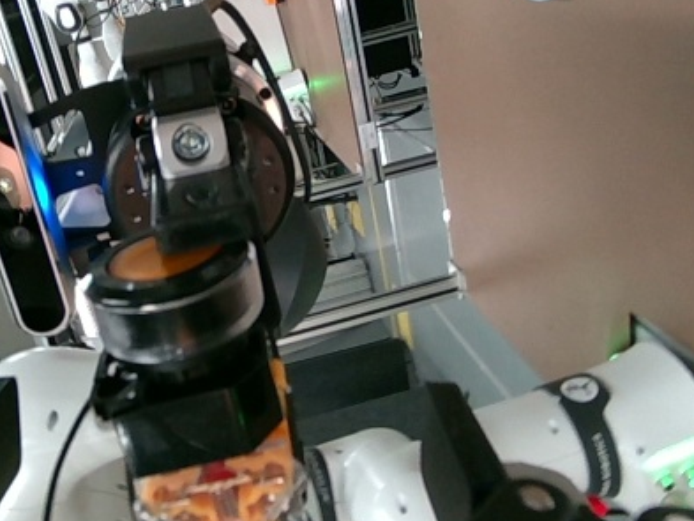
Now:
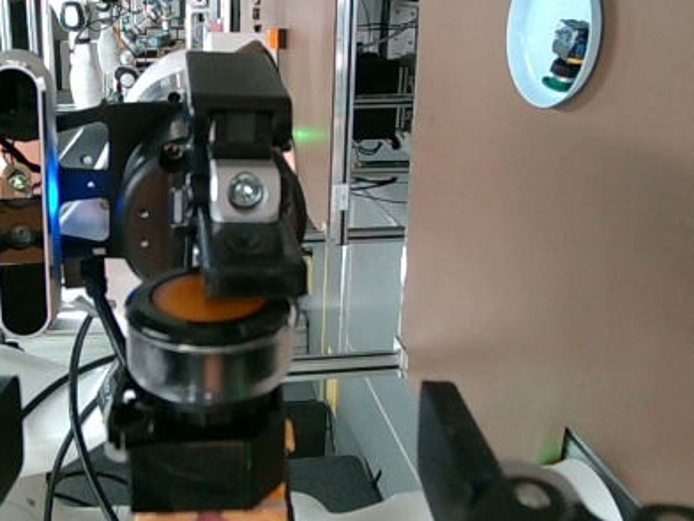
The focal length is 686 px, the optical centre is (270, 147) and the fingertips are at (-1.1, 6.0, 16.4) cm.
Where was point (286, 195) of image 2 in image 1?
[239, 138]
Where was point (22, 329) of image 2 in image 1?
[44, 327]
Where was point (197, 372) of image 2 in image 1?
[166, 330]
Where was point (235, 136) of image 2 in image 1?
[174, 91]
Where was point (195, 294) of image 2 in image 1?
[152, 254]
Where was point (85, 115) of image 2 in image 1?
[59, 106]
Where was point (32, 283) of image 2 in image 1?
[44, 281]
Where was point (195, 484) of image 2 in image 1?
[189, 440]
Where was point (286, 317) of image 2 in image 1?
[245, 256]
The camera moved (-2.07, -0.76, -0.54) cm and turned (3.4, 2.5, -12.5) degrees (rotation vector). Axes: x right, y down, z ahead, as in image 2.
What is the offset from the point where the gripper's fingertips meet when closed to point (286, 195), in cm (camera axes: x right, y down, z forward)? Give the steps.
In image 1: (239, 138)
Lens distortion: small
Corrected for the turn = (239, 138) rotated by (-3.4, -2.5, 12.5) degrees = (207, 169)
Disparity in x = 207 - 286 = -79 px
Pixels from centre = 207 - 270 = -63 px
Depth = (focal length * move right - pixels from centre * move ahead) / disparity = (686 * (-2.07) - (-63) * (-0.54)) / (-79) = (-1420.02 - 34.02) / (-79) = -1454.04 / (-79) = 18.4 cm
Right of the camera = (x - centre x) * depth / focal length = (286 - 270) * 18.4 / 686 = 0.4 cm
Down from the camera = (y - centre y) * depth / focal length = (195 - 147) * 18.4 / 686 = 1.3 cm
From the fingertips = (right, down, depth) - fingertips = (0.4, 1.3, 18.4) - (-1.1, 6.0, 16.4) = (1.5, -4.7, 2.0) cm
Between the fingers? no
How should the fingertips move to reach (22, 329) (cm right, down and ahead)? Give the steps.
In image 1: (44, 327)
Lens distortion: small
Corrected for the turn = (44, 327) rotated by (-3.4, -2.5, 12.5) degrees = (-33, 316)
Disparity in x = -33 - 22 = -55 px
Pixels from centre = -33 - 270 = -303 px
Depth = (focal length * move right - pixels from centre * move ahead) / disparity = (686 * (-2.07) - (-303) * (-0.54)) / (-55) = (-1420.02 - 163.62) / (-55) = -1583.64 / (-55) = 28.8 cm
Right of the camera: about -10.5 cm
Down from the camera: about 7.7 cm
From the fingertips = (right, down, depth) - fingertips = (-10.5, 7.7, 28.8) - (-1.1, 6.0, 16.4) = (-9.4, 1.7, 12.4) cm
Between the fingers? no
